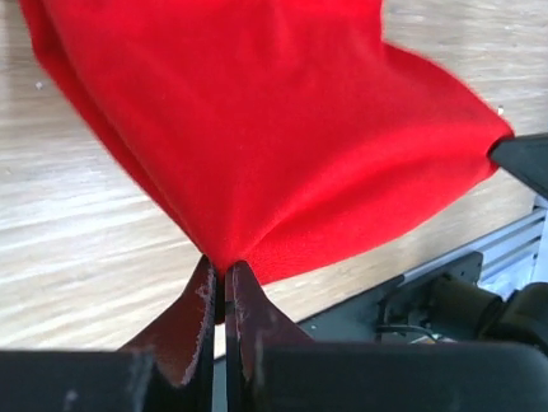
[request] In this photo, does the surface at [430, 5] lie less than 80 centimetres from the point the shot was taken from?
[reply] Yes
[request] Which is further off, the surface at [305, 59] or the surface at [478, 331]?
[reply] surface at [478, 331]
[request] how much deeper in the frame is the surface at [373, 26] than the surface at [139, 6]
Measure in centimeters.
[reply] 11.4
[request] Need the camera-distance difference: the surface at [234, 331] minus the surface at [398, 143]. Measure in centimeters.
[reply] -15.2
